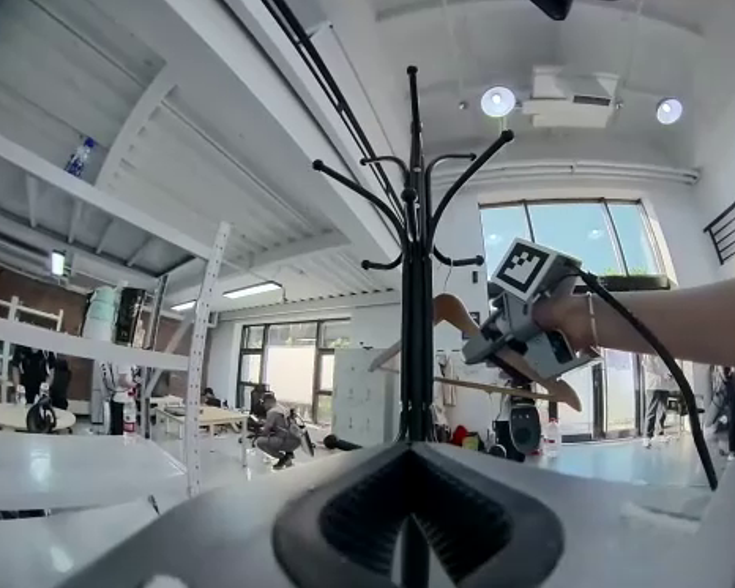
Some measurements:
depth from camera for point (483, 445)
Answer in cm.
~257.9 centimeters.
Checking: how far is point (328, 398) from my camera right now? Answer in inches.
~157.0 inches.
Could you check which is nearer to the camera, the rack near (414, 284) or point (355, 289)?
The rack near (414, 284).
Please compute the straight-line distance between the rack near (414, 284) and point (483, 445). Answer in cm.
~335.9 centimeters.
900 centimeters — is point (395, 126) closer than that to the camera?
Yes.
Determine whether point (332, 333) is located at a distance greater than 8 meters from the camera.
No.
